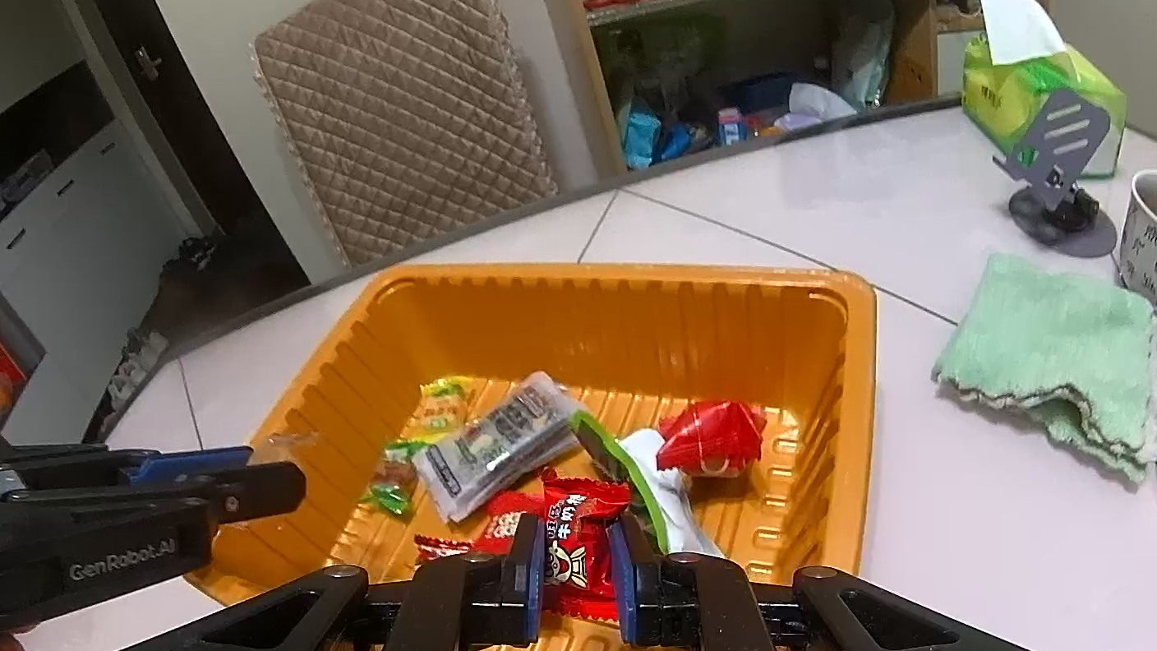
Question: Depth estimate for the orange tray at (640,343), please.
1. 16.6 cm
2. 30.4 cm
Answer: 2

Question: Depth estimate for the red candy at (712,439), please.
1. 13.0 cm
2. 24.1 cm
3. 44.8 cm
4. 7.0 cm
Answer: 2

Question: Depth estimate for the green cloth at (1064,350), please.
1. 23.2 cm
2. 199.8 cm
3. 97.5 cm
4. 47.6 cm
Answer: 1

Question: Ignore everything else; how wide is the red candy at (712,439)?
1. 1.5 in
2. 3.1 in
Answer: 1

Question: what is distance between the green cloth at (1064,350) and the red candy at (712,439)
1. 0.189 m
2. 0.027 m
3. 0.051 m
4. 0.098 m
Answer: 1

